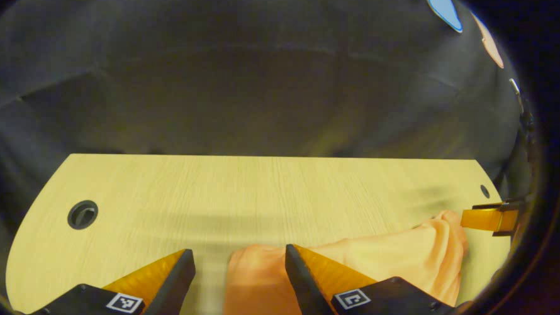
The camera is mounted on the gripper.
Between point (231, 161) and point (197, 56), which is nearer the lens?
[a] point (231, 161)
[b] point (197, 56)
b
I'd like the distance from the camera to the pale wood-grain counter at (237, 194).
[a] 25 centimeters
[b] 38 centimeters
a
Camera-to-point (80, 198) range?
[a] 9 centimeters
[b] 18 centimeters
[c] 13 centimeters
b
